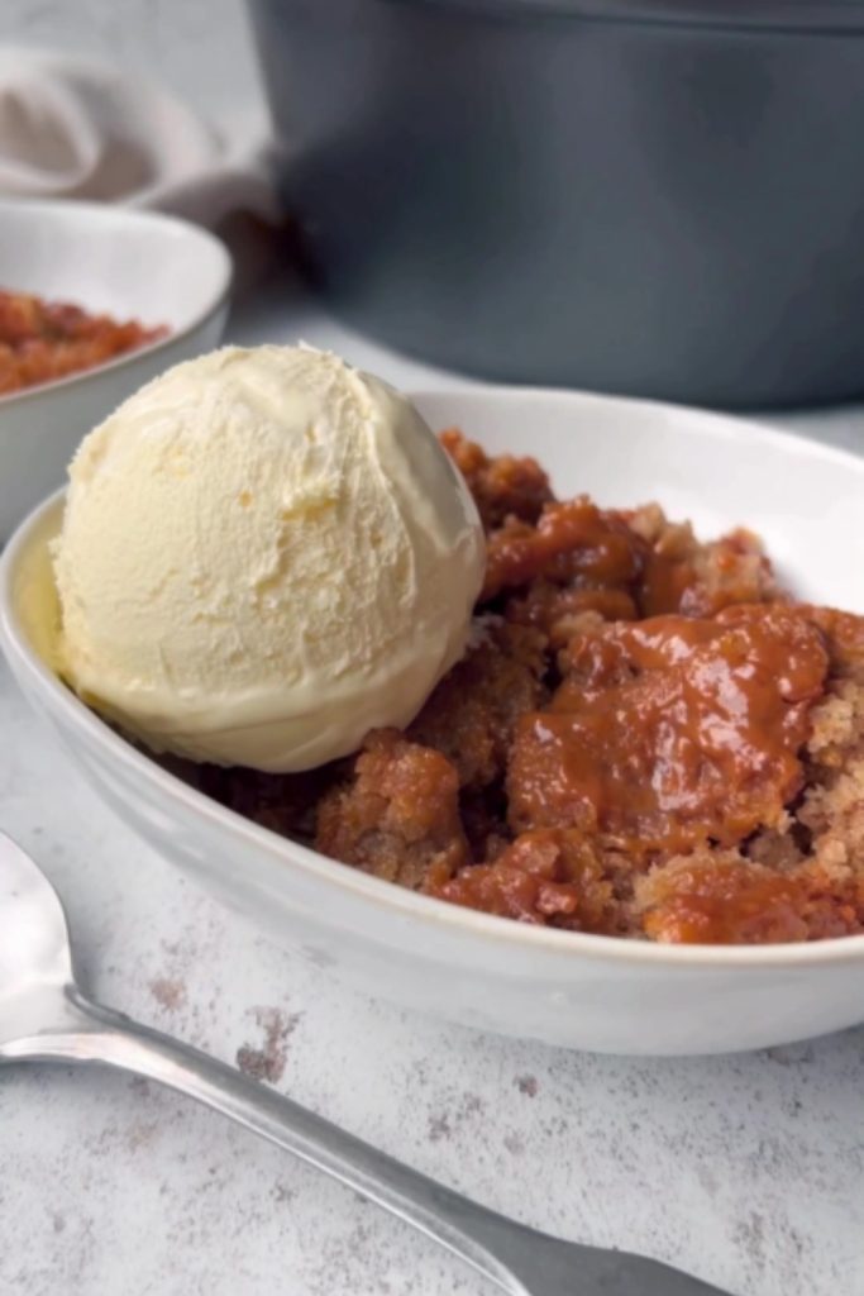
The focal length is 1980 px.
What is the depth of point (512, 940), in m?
0.227
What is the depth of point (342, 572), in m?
0.268
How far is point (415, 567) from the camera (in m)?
0.273
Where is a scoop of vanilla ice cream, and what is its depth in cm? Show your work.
Position in the image: (265, 560)
Endpoints: (66, 677), (443, 454)
Size in pixels = √((443 − 66)² + (677 − 454)²) = 438 px
Actual size ≈ 6.0 cm
Distance = focal length × actual size / size in pixels = 1980 × 6.0 / 438 = 27.1 cm
